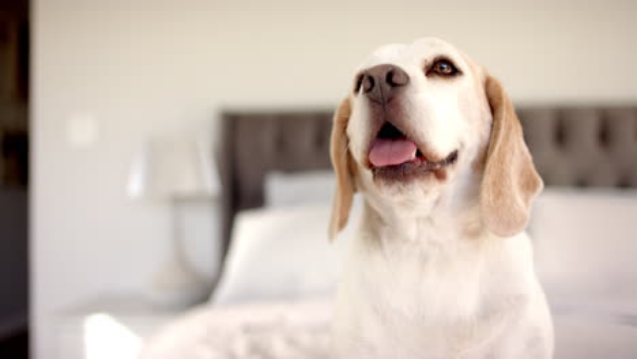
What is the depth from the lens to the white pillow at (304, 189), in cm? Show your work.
Opposite edges: (264, 190), (335, 188)
Actual size across the line of sight ~ 27.0 cm
Size in the image = sqrt((335 - 264)**2 + (190 - 188)**2) = 71 px
Focal length ~ 470 px
Distance = focal length * actual size / size in the image = 470 * 27.0 / 71 = 178.7 cm
